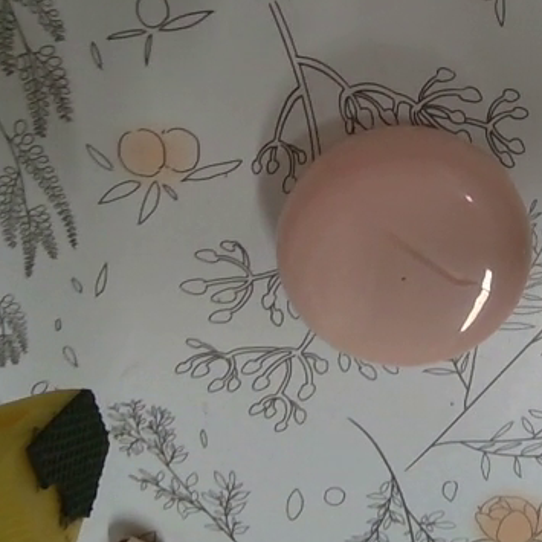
Suppose a fan blew on the flowered cloth at [95, 5] from the side that faces the centre of the picture. Which way would it get pushed, left or right? Return JSON.

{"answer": "left"}

After mirroring the image left-to-right, is the flowered cloth at [95, 5] on the right or left side? Return JSON.

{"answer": "right"}

